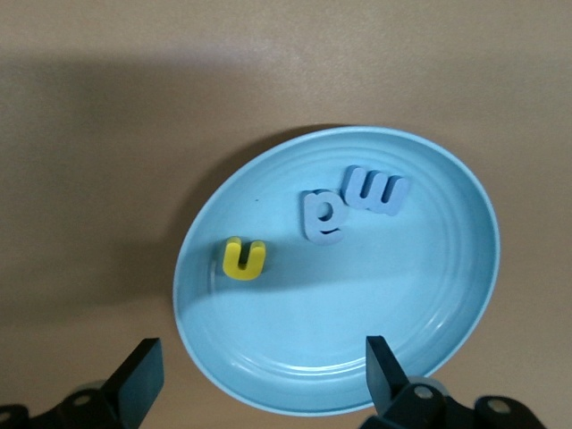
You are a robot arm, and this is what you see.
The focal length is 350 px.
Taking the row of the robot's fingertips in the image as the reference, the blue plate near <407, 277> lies above it.
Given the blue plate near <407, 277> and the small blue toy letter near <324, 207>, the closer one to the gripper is the small blue toy letter.
